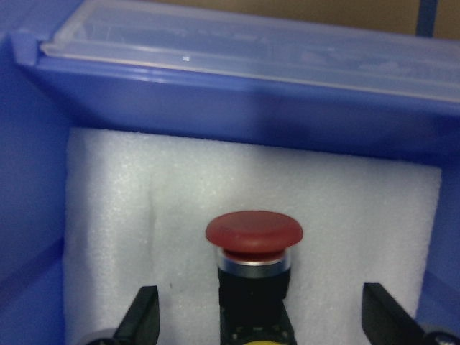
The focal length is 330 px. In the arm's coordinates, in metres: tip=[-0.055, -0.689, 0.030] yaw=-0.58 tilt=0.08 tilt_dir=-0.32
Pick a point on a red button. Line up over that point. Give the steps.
Red button: pixel (254, 231)
Spot straight below the gripper: (257, 293)
Error right in the image ≈ -0.004 m
Error up in the image ≈ 0.038 m
Image right, in the arm's axes = (cos(yaw), sin(yaw)) = (cos(-0.58), sin(-0.58)) = (0.836, -0.548)
Image up, in the arm's axes = (-sin(yaw), cos(yaw)) = (0.548, 0.836)
Move = error right × image right + error up × image up = -0.004 × (0.836, -0.548) + 0.038 × (0.548, 0.836) = (0.017, 0.034) m
New position = tip + move = (-0.055, -0.689) + (0.017, 0.034) = (-0.038, -0.655) m
Distance to move = √(0.017² + 0.034²) = 0.038 m
Lined up already (within 0.02 m)? 0.038 ≥ 0.02, so no
